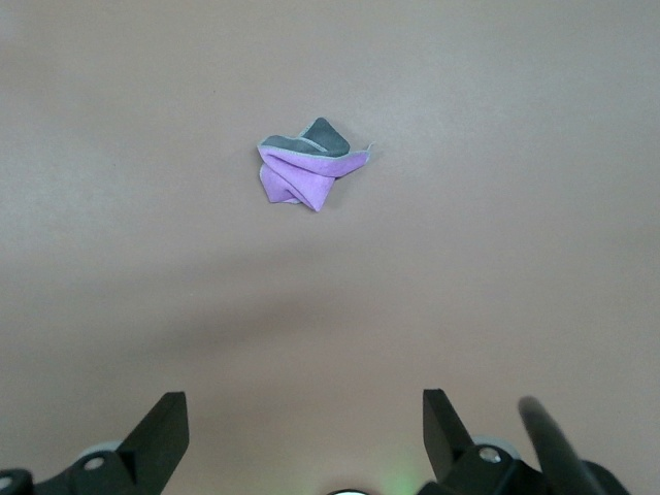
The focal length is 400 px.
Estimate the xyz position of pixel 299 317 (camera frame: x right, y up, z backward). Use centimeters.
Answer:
(-5.3, -10.9, -64.2)

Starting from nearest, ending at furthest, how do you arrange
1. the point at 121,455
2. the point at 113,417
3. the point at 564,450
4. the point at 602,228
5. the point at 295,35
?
the point at 121,455
the point at 564,450
the point at 295,35
the point at 602,228
the point at 113,417

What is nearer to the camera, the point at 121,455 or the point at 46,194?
the point at 121,455

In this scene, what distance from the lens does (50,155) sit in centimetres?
59.5

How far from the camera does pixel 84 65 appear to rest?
1.884 ft

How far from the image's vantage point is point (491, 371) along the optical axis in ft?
2.16

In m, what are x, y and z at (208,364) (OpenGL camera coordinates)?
(-0.203, -0.190, -0.654)

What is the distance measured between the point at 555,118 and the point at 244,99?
462 mm

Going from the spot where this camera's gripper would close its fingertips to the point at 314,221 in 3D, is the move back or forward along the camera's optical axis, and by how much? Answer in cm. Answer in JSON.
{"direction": "forward", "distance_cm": 45.3}

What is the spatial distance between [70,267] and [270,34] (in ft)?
1.55

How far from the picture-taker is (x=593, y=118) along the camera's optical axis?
59.1 centimetres

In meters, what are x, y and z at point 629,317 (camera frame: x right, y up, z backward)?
(0.485, -0.111, -0.645)

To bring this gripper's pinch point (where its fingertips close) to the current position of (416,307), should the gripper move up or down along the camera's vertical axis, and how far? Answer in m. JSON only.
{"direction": "down", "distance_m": 0.034}

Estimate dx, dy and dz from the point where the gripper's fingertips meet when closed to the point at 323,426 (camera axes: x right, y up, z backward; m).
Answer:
(-0.005, -0.241, -0.510)

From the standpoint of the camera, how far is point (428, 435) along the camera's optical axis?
0.14 meters

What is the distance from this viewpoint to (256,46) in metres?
0.57

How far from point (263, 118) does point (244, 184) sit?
101mm

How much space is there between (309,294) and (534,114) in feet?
1.43

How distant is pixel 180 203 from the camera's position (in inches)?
24.01

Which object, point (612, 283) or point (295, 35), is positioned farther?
point (612, 283)

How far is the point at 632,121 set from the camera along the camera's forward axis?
59.1 cm

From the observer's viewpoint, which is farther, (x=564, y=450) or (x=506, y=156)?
(x=506, y=156)

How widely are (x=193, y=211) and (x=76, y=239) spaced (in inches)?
7.47

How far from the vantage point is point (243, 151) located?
0.60 m

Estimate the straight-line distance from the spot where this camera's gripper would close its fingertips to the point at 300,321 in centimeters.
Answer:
48.4

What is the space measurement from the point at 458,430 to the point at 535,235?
582 mm

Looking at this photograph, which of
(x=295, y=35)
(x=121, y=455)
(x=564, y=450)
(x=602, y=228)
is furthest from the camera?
(x=602, y=228)
